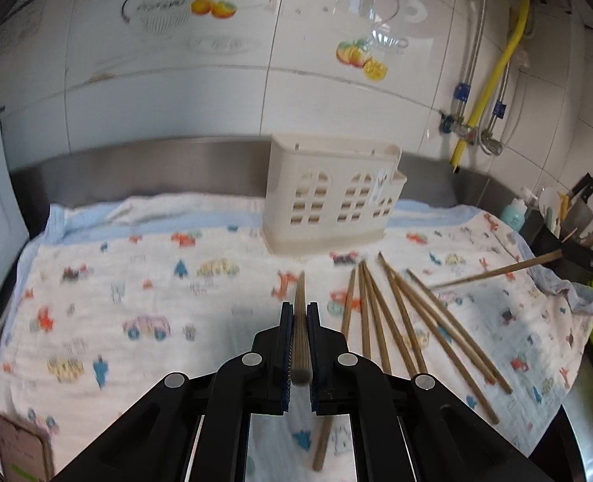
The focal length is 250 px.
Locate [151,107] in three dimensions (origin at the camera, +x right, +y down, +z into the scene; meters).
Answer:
(-0.212, -0.195, 0.283)

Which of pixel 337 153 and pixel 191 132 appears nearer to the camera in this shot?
pixel 337 153

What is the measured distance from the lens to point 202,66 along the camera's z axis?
27.1 centimetres

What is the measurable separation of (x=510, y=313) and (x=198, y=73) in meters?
0.60

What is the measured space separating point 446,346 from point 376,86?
1.338ft

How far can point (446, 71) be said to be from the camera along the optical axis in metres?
0.35

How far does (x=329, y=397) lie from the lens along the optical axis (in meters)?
0.06

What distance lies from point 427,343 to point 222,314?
0.23 m

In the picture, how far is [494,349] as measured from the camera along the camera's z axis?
23.2cm

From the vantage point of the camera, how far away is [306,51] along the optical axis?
29.6 cm

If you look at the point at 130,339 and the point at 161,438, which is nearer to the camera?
the point at 161,438

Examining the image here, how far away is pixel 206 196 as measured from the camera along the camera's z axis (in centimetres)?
35.9

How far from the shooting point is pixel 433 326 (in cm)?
25.2

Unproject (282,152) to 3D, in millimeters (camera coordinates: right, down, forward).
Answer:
(-14, -90, 243)

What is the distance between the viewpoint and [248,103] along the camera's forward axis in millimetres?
329

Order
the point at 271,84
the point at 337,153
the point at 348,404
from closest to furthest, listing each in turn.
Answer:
1. the point at 348,404
2. the point at 337,153
3. the point at 271,84

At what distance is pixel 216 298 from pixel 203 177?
19.5 cm

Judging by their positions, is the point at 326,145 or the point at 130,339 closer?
the point at 130,339

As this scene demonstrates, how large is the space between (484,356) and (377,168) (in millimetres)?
275

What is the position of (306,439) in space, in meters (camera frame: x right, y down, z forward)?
(0.007, 0.157, 0.153)

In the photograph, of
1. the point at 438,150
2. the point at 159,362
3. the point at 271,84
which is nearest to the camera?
the point at 159,362

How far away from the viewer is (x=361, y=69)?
1.090 ft

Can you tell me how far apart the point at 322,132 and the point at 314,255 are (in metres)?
0.21
